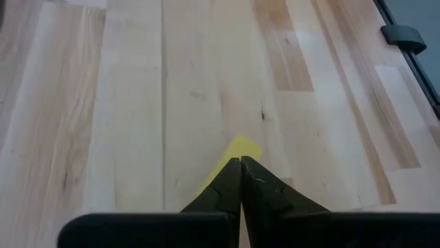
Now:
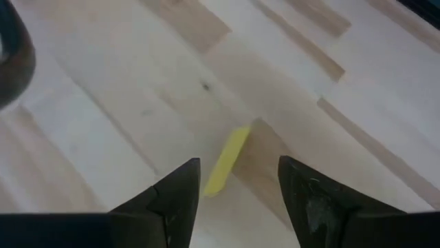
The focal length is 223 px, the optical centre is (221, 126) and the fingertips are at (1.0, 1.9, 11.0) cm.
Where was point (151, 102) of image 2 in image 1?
[208, 91]
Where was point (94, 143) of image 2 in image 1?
[132, 84]
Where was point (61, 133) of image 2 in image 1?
[114, 54]
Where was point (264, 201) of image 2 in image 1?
out of view
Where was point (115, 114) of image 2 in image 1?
[170, 77]
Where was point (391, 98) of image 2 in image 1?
out of view
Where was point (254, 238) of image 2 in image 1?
out of view
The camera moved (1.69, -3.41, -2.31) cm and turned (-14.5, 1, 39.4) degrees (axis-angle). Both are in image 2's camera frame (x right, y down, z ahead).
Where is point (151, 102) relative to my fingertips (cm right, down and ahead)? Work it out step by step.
Same point in image 1: (208, 91)
Lens distortion: small
Without the rotation = (208, 91) rotated by (14.5, -1, -39.4) degrees = (163, 53)
Shift in y = 53 − 102 = -49 px
Pixels from centre = 53 − 126 = -73 px
Depth = (focal length × move down − pixels from centre × move ahead) / shift = (223 × (-3.41) − (-73) × (-2.31)) / (-49) = (-760.43 − 168.63) / (-49) = -929.06 / (-49) = 19.0 cm
Right of the camera = (x − centre x) × depth / focal length = (151 − 221) × 19.0 / 223 = -6.0 cm
Down from the camera = (y − centre y) × depth / focal length = (102 − 126) × 19.0 / 223 = -2.0 cm
Offset = (right, down, depth) − fingertips = (-6.0, -2.0, 19.0) − (1.0, 1.9, 11.0) = (-7.0, -3.9, 8.0) cm
Between the fingers? no
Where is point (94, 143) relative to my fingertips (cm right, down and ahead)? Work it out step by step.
Same point in image 1: (132, 84)
Lens distortion: small
Without the rotation = (132, 84) rotated by (14.5, -1, -39.4) degrees = (98, 99)
Shift in y = 99 − 143 = -44 px
Pixels from centre = 99 − 126 = -27 px
Depth = (focal length × move down − pixels from centre × move ahead) / shift = (223 × (-3.41) − (-27) × (-2.31)) / (-44) = (-760.43 − 62.37) / (-44) = -822.8 / (-44) = 18.7 cm
Right of the camera = (x − centre x) × depth / focal length = (94 − 221) × 18.7 / 223 = -10.6 cm
Down from the camera = (y − centre y) × depth / focal length = (143 − 126) × 18.7 / 223 = 1.4 cm
Offset = (right, down, depth) − fingertips = (-10.6, 1.4, 18.7) − (1.0, 1.9, 11.0) = (-11.6, -0.5, 7.7) cm
Between the fingers? no
